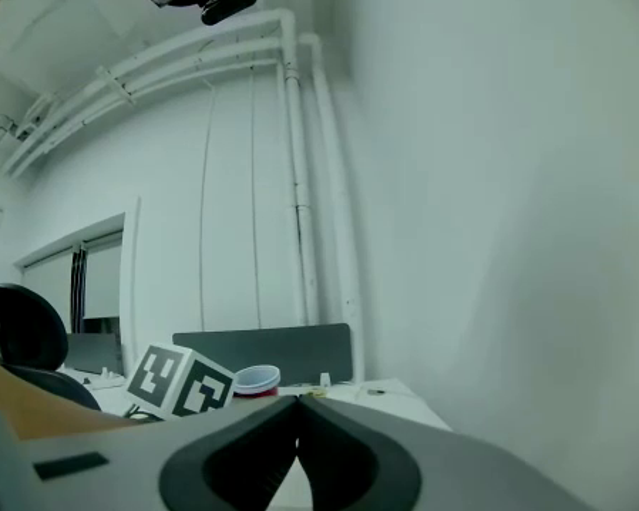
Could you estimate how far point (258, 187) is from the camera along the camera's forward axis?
1101 mm

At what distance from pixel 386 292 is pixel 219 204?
37.52 inches

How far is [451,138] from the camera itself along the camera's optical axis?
0.533 m

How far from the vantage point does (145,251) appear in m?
1.020

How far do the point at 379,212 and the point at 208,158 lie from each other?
1.010m

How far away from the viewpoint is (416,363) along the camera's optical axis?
2.657 ft

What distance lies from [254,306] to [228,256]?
281 millimetres

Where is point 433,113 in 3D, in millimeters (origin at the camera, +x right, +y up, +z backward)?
(354, 450, -593)

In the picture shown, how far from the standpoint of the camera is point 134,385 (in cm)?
13.3

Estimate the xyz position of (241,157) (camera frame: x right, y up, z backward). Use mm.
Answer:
(-430, 566, -1150)

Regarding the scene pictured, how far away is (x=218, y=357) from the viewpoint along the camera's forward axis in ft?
2.550

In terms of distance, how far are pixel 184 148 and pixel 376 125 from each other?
1.147m

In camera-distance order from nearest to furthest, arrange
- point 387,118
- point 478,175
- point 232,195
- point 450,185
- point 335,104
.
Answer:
1. point 478,175
2. point 450,185
3. point 387,118
4. point 232,195
5. point 335,104

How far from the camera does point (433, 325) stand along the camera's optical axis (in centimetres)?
69.3

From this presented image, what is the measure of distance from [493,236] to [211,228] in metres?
1.136

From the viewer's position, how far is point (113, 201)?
1110 mm

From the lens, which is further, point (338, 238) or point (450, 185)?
point (338, 238)

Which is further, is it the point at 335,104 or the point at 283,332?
the point at 335,104

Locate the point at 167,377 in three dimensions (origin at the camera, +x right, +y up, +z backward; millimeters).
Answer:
(-129, -100, -138)

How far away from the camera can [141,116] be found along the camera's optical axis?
1.302 metres

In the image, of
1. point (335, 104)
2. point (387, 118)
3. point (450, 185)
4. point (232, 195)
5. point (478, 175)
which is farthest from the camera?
point (335, 104)

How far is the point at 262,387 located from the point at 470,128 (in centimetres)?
70.0
